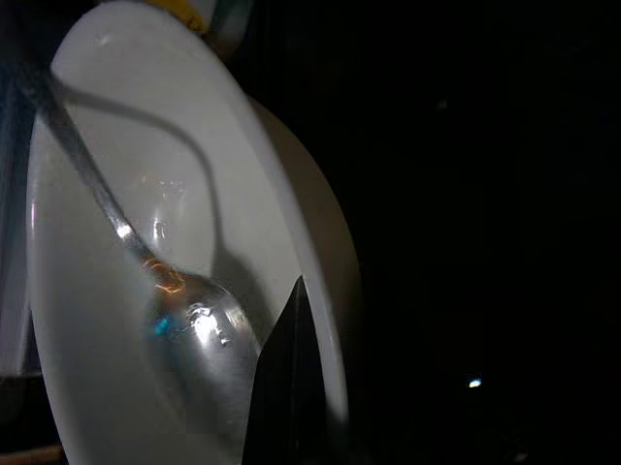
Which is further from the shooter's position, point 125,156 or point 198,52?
point 125,156

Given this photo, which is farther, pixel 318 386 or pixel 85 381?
pixel 85 381

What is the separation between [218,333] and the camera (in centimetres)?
15.7

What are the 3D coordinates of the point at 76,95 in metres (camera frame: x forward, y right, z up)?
(0.138, -0.083, 0.048)

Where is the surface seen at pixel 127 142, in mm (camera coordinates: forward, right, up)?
(156, -74, 35)

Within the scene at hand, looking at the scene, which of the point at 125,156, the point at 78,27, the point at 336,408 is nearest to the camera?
the point at 336,408

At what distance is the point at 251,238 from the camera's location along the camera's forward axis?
0.477ft

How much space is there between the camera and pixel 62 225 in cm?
18.2

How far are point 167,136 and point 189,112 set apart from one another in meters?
0.021

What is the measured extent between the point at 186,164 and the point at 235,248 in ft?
0.127

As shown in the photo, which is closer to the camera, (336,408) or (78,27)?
(336,408)

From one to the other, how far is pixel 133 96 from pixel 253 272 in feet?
0.245

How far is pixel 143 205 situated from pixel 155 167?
0.076ft

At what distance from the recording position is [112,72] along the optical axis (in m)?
0.126

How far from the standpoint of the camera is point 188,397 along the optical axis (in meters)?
0.167

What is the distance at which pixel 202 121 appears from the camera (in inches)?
5.32

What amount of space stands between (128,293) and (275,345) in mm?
139

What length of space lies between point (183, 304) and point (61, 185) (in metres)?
0.078

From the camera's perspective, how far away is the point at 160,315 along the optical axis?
7.07 inches

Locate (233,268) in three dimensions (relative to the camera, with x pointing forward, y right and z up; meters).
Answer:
(0.157, -0.032, -0.015)

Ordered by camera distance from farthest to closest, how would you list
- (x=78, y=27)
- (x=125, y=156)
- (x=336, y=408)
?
(x=125, y=156), (x=78, y=27), (x=336, y=408)

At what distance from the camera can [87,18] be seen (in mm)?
109

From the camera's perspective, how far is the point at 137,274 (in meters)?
0.187
